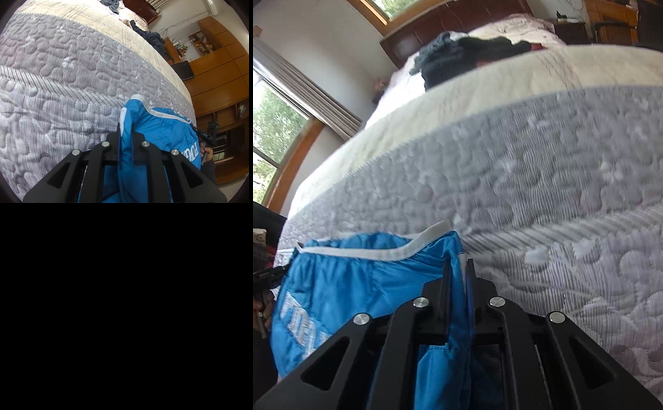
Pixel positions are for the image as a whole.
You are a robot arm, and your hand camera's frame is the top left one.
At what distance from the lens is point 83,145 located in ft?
0.306

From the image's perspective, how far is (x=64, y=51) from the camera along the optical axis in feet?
0.336

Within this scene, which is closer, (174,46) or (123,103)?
(123,103)

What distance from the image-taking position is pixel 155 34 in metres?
0.484

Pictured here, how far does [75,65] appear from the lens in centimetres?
11.2

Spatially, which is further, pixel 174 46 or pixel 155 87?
pixel 174 46

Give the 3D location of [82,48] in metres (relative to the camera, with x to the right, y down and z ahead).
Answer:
(-0.068, -0.088, 0.125)

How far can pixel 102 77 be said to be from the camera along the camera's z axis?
13.8 centimetres

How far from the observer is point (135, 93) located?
7.08 inches

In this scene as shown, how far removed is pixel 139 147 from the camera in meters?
0.073

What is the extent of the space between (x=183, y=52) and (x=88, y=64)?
3.290 metres

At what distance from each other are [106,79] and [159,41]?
54.0cm

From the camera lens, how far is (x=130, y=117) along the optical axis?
0.385ft

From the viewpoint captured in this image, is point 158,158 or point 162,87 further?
point 162,87

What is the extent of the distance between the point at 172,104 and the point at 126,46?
236mm

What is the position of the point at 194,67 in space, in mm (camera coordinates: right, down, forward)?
(1406, -713, 1442)

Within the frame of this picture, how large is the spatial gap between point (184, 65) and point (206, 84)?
61.0 cm
